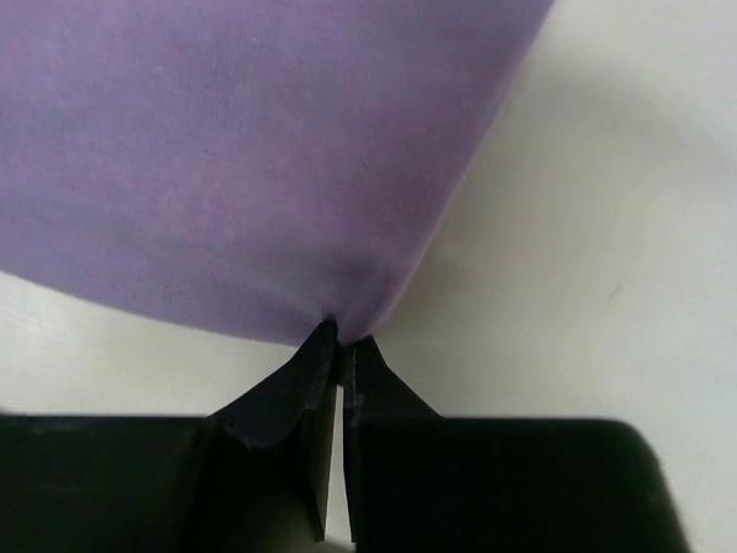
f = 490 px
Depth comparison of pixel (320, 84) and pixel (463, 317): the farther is pixel (463, 317).
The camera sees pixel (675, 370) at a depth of one hundred thirty-seven millimetres.
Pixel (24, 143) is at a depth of one hundred thirty-seven millimetres.
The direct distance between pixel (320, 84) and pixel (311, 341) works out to sixty-five millimetres.
